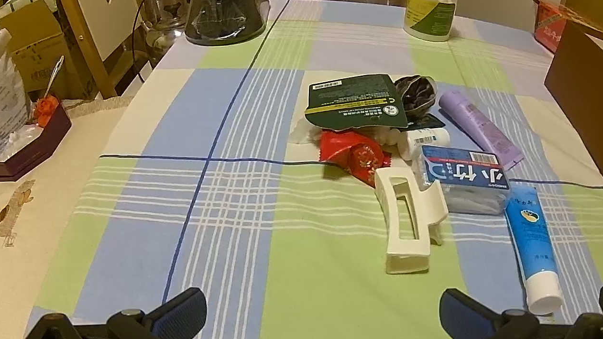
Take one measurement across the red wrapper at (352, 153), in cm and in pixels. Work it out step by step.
True size: about 3.5 cm
Edge pixels: (344, 170), (362, 135)
Size in the image = sqrt((362 - 344)^2 + (170 - 135)^2) = 39 px
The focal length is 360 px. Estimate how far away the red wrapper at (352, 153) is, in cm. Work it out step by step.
Distance from the camera = focal length * true size / size in the image = 360 * 3.5 / 39 = 32.3 cm
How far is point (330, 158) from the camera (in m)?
0.295
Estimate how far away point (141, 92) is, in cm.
39.6
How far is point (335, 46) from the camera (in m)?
0.479
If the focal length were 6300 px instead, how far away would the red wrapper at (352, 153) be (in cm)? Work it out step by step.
Distance from the camera = focal length * true size / size in the image = 6300 * 3.5 / 39 = 565.4 cm
